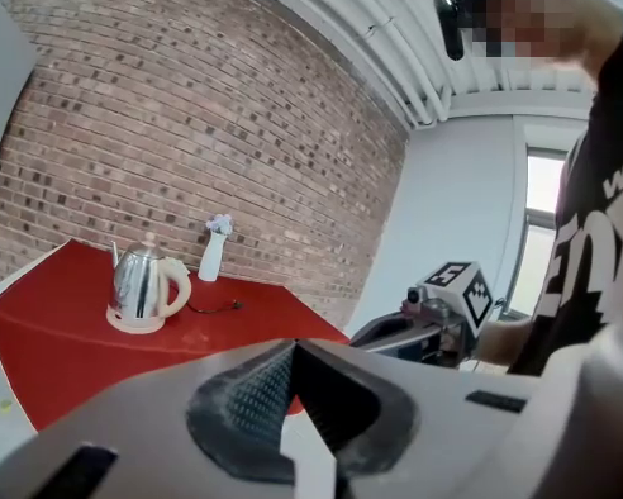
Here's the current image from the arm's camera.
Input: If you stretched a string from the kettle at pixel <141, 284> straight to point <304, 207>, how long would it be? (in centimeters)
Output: Roughly 101.5 cm
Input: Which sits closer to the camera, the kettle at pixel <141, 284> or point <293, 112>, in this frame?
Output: The kettle at pixel <141, 284>
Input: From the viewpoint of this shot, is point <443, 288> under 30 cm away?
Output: Yes
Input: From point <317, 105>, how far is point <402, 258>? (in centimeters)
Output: Roughly 143.6 cm
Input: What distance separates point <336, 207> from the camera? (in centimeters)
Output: Roughly 139.0 cm
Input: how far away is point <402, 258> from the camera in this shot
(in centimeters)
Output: Roughly 169.0 cm
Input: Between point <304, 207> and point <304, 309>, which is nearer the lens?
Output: Point <304, 309>
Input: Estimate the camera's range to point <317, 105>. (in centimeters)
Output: Roughly 108.9 cm
